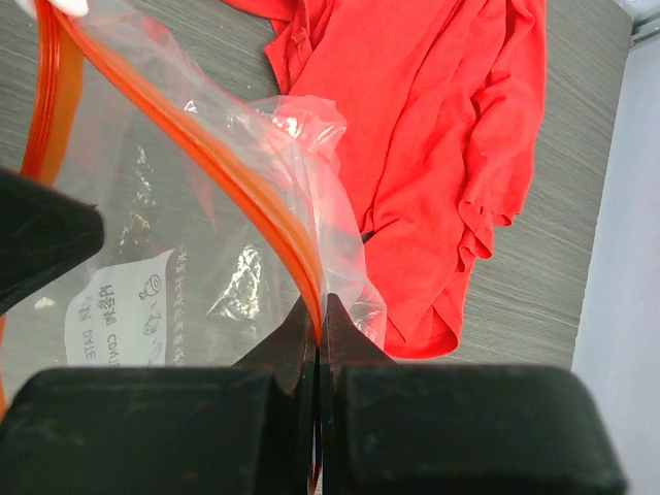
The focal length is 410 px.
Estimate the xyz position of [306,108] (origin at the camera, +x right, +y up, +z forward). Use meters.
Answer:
(-0.012, 0.099, 0.279)

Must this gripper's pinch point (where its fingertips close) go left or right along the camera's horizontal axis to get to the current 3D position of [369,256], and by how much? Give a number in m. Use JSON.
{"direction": "right", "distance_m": 0.039}

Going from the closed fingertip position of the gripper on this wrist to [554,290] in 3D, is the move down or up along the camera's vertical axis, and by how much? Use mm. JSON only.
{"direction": "down", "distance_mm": 25}

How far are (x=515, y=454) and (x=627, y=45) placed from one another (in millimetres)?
676

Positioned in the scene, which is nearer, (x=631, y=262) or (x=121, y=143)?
(x=121, y=143)

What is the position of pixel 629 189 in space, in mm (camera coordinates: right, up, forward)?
(389, 80, 511)

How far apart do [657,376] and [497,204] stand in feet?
0.887

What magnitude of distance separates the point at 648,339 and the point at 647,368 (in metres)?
0.032

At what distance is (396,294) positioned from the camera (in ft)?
1.112

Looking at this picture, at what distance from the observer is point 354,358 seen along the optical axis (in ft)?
0.281

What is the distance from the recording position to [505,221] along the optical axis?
1.346 ft

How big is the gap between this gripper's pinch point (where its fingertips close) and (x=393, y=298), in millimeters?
198

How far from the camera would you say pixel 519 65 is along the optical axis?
39.4 centimetres

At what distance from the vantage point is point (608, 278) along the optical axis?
1.614ft

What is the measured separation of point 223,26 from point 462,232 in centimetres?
25.3

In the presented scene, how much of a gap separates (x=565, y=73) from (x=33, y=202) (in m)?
0.543

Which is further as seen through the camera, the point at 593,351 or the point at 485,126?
the point at 593,351

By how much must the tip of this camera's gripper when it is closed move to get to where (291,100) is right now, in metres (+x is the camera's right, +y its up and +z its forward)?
(-0.021, 0.122, 0.129)

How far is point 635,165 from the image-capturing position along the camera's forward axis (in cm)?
51.3

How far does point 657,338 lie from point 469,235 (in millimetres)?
279

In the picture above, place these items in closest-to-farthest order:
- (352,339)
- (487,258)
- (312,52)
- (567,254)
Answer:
(352,339), (312,52), (487,258), (567,254)

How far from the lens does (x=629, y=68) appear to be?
53.5cm

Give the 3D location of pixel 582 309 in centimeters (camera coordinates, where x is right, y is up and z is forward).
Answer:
(30.2, -6.8, 47.0)

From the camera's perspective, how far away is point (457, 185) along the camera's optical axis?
353mm

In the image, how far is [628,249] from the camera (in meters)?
0.494

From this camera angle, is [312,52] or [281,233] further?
[312,52]

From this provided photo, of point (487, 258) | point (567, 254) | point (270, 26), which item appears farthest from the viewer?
point (567, 254)
